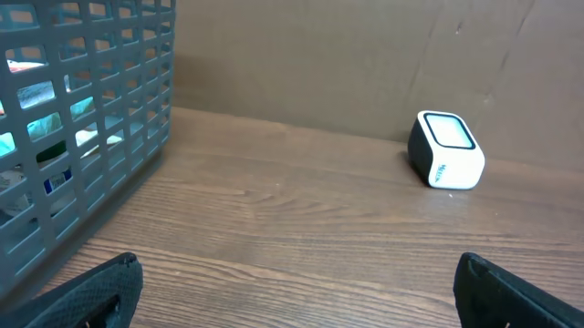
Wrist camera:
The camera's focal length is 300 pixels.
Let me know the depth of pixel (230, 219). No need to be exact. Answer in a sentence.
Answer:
Pixel (230, 219) lies at roughly 354 mm from the camera.
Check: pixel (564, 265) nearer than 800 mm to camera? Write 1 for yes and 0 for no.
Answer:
1
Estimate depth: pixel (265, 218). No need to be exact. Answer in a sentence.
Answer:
Along the camera's viewing axis, pixel (265, 218) is 364 mm out.
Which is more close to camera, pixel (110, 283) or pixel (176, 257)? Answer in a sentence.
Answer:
Comparing how far pixel (110, 283) and pixel (176, 257) are from the camera, the nearer is pixel (110, 283).
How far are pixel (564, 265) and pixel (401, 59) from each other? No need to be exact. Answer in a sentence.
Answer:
Between pixel (564, 265) and pixel (401, 59), the distance is 391 mm.
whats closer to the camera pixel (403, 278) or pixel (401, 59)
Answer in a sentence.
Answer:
In the comparison between pixel (403, 278) and pixel (401, 59), the closer to the camera is pixel (403, 278).
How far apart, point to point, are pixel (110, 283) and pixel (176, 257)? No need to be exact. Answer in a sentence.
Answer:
The vector from pixel (110, 283) to pixel (176, 257) has a length of 238 mm.
